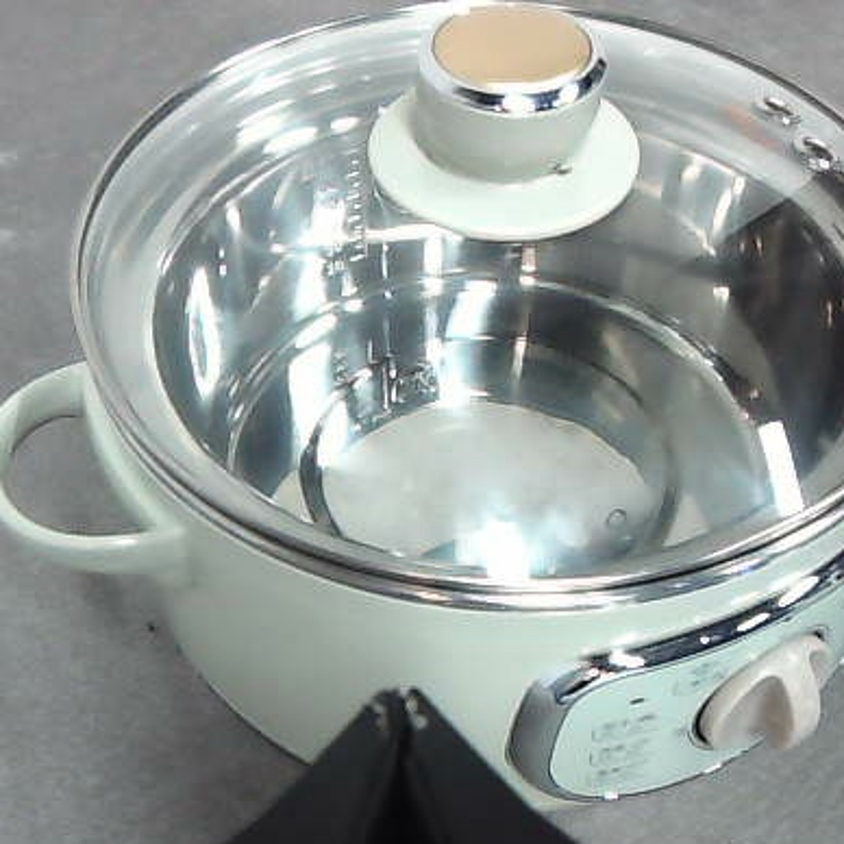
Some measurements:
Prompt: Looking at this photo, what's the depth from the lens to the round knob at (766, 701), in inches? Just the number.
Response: 9.9

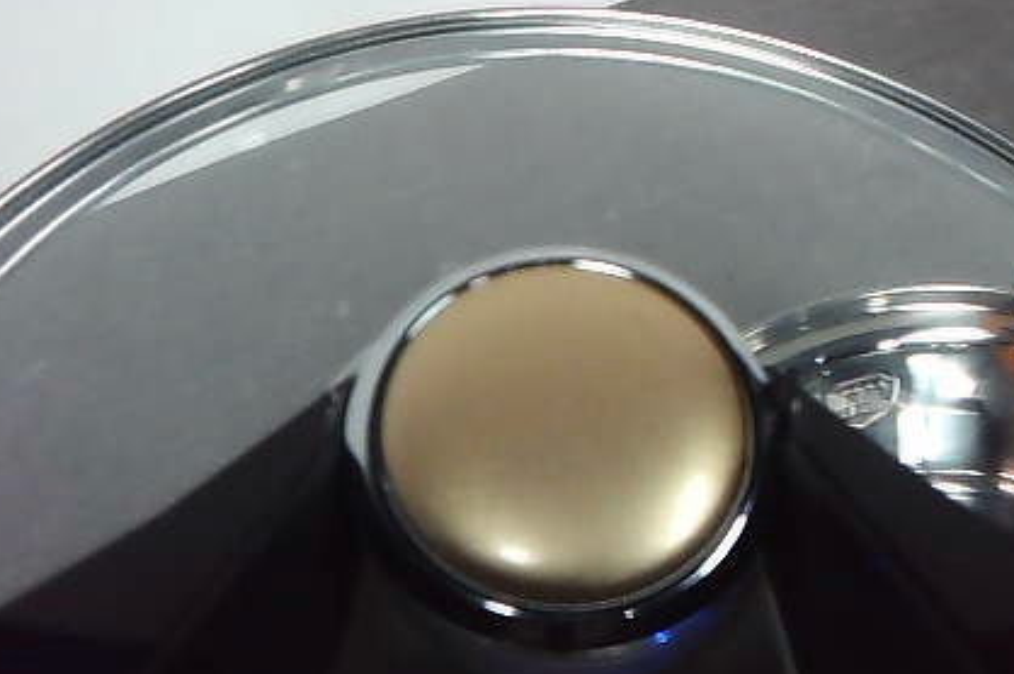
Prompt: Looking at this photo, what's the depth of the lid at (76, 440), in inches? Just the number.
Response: 6.8

